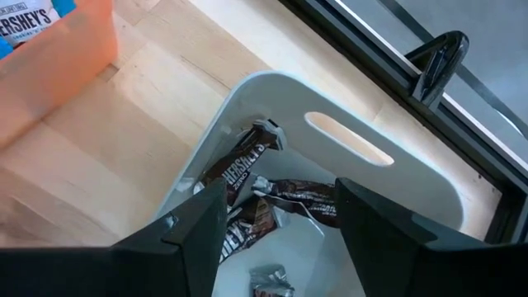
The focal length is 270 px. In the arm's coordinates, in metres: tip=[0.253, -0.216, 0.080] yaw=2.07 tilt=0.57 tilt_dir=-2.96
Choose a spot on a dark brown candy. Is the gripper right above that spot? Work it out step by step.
Dark brown candy: pixel (303, 197)
Going straight down, the gripper lands at: (258, 193)
Gap right in the picture ≈ 0.030 m
Gap up in the picture ≈ -0.003 m
Picture right, in the arm's axes = (cos(yaw), sin(yaw)) = (cos(2.07), sin(2.07)) = (-0.479, 0.878)
Picture up, in the arm's axes = (-sin(yaw), cos(yaw)) = (-0.878, -0.479)
Move = gap right × picture right + gap up × picture up = 0.030 × (-0.479, 0.878) + (-0.003) × (-0.878, -0.479) = (-0.012, 0.028) m
Goal = tip + move = (0.253, -0.216) + (-0.012, 0.028) = (0.241, -0.188) m
Distance to move = √((-0.012)² + 0.028²) = 0.030 m
Lined up (within 0.02 m)? 0.030 ≥ 0.02, so no
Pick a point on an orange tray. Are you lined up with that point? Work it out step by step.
Orange tray: pixel (50, 67)
Going straight down, the gripper lands at: (258, 193)
Gap right in the picture ≈ -0.112 m
Gap up in the picture ≈ 0.061 m
Picture right, in the arm's axes = (cos(yaw), sin(yaw)) = (cos(2.07), sin(2.07)) = (-0.479, 0.878)
Picture up, in the arm's axes = (-sin(yaw), cos(yaw)) = (-0.878, -0.479)
Move = gap right × picture right + gap up × picture up = -0.112 × (-0.479, 0.878) + 0.061 × (-0.878, -0.479) = (0.000, -0.128) m
Goal = tip + move = (0.253, -0.216) + (0.000, -0.128) = (0.253, -0.344) m
Distance to move = √(0.000² + (-0.128)²) = 0.128 m
Lined up (within 0.02 m)? 0.128 ≥ 0.02, so no
